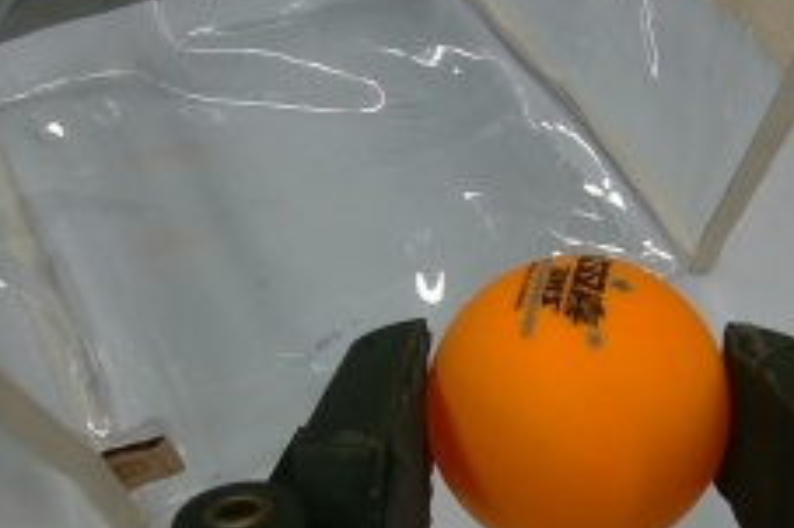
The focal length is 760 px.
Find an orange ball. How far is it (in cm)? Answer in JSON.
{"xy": [578, 393], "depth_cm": 7.2}
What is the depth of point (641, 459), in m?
0.07
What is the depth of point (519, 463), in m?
0.07
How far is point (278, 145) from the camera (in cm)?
33.1
